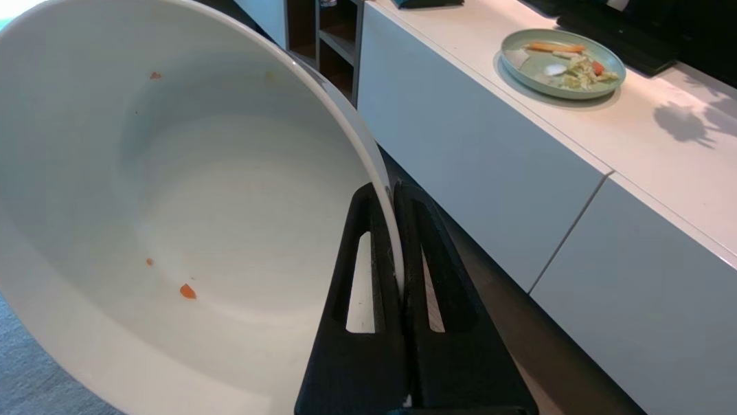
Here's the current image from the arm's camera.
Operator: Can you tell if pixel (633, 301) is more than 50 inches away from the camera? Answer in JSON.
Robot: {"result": false}
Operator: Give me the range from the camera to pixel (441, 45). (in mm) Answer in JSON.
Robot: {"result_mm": 774}
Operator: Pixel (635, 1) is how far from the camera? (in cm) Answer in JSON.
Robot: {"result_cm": 84}
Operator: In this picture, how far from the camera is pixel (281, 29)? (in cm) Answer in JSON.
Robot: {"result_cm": 129}
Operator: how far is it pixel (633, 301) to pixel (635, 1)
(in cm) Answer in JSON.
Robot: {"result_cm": 57}
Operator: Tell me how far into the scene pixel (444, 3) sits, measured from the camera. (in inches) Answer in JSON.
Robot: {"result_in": 34}
